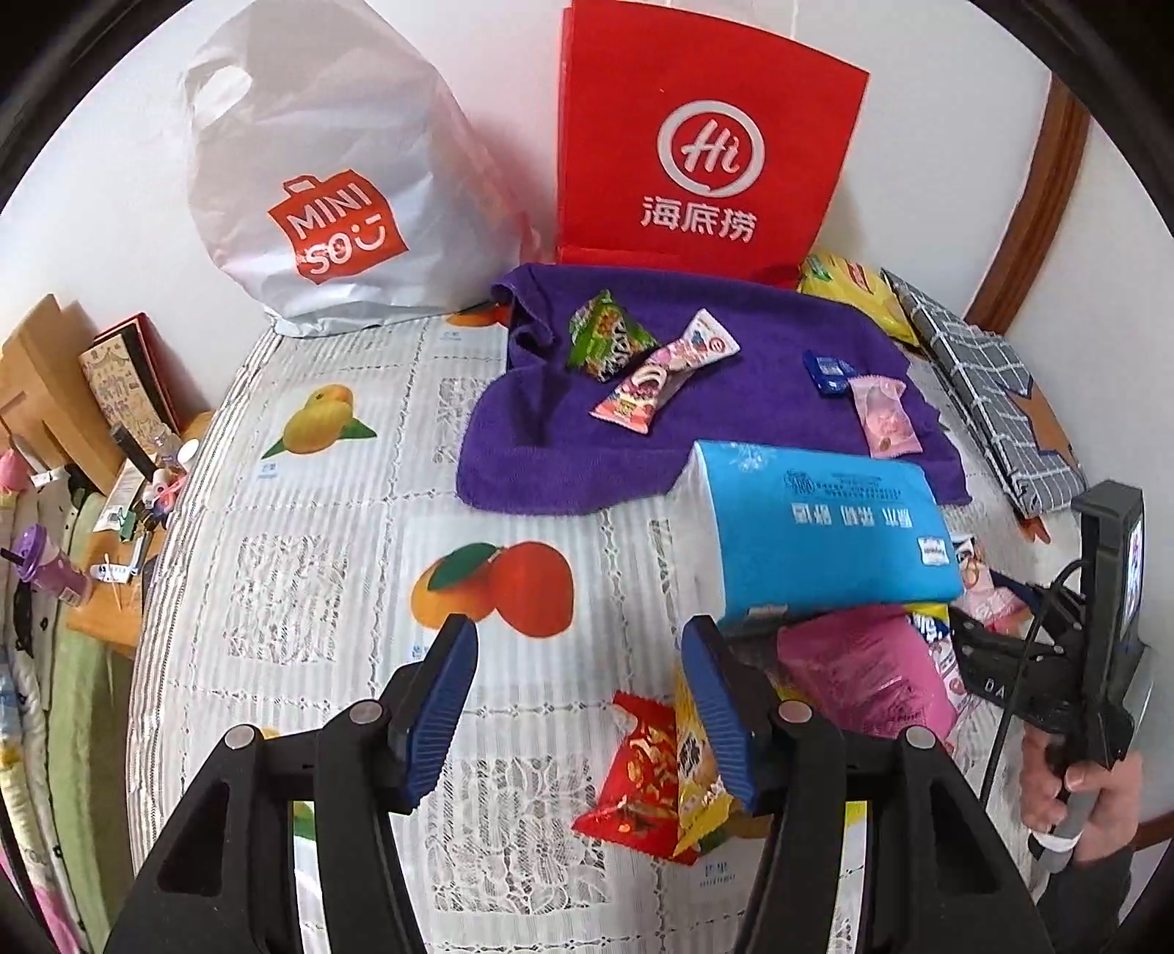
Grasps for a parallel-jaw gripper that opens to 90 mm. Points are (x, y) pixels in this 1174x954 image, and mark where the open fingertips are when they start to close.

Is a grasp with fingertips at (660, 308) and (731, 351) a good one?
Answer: No

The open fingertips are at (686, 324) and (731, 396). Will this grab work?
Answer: Yes

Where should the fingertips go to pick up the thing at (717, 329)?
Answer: [[659, 340], [737, 387]]

